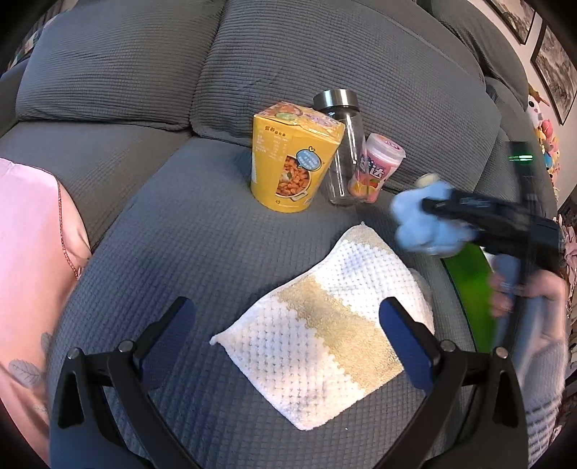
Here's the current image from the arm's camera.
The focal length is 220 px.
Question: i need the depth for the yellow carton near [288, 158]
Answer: 8.9 inches

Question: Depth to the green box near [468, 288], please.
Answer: 9.8 inches

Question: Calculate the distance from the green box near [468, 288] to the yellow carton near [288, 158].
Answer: 12.7 inches

